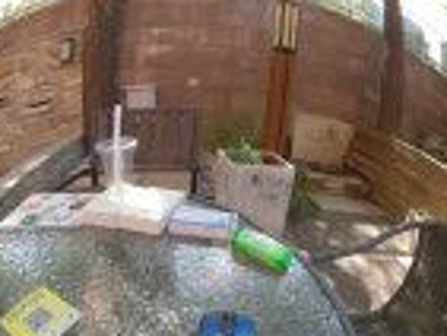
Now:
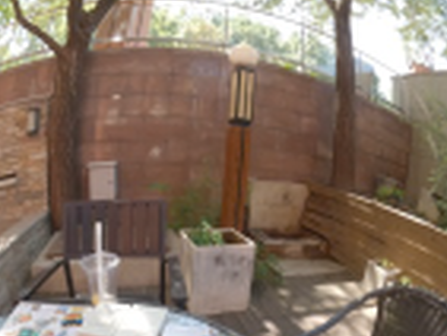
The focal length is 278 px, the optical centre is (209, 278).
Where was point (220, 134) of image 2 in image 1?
[264, 64]
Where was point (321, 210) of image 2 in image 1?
[365, 151]
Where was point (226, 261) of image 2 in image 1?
[264, 182]
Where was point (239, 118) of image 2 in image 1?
[283, 47]
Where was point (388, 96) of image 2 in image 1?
[436, 59]
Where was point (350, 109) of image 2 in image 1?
[398, 59]
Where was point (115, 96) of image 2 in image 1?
[154, 26]
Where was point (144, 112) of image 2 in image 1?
[184, 40]
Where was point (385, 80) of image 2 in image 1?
[433, 45]
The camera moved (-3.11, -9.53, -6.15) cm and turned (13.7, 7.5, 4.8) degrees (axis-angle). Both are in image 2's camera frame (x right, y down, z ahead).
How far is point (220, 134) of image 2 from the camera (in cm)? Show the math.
Same point in image 1: (264, 64)
Lens distortion: too large to triangulate
Depth by eye ≈ 312.3 cm
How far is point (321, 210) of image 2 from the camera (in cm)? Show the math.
Same point in image 1: (365, 151)
Lens distortion: too large to triangulate
Depth by eye ≈ 324.8 cm
